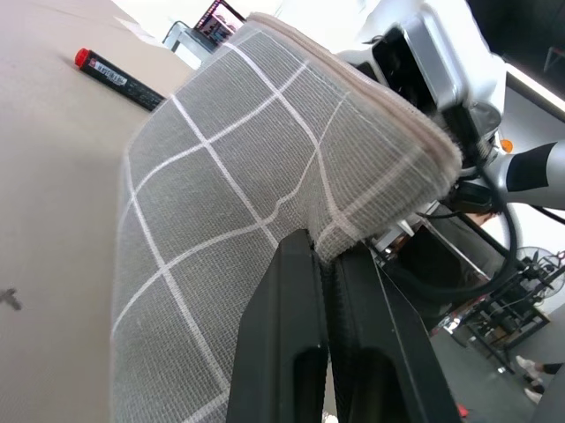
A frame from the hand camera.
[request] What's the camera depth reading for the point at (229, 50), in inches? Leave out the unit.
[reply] 6.7
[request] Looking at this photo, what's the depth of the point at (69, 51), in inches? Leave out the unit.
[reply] 12.8
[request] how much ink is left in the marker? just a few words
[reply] can't tell from a photo
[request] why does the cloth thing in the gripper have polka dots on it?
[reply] it doesn't have polka dots, it has a grid of pale lines.
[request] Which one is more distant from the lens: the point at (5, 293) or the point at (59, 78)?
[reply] point at (59, 78)
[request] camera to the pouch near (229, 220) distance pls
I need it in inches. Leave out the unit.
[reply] 4.7
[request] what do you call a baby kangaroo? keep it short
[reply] a joey
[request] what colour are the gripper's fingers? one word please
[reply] black
